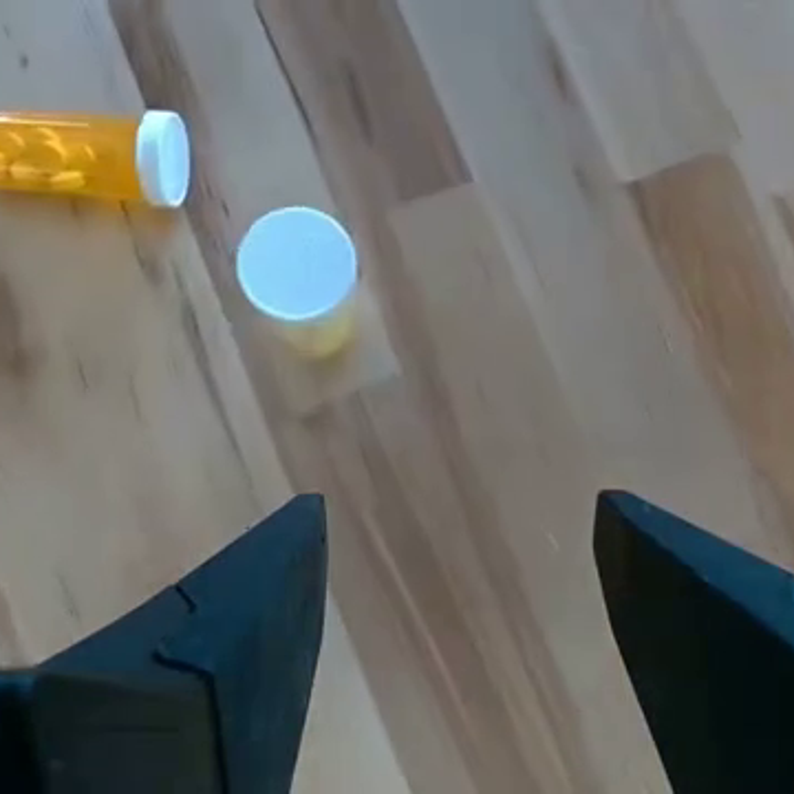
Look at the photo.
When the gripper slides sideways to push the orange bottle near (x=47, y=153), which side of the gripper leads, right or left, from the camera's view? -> left
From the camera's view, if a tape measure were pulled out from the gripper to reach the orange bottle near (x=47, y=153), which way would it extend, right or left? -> left
